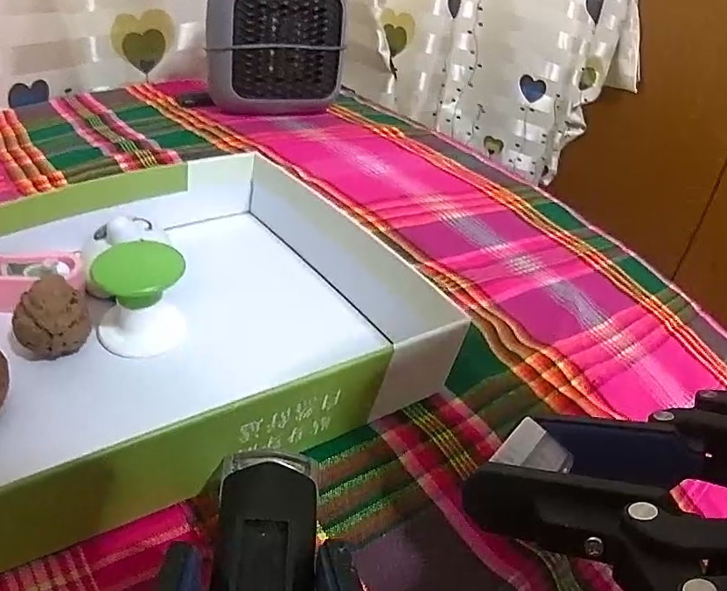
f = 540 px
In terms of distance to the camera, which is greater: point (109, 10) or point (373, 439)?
Point (109, 10)
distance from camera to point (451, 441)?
7.1 inches
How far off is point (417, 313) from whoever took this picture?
7.9 inches
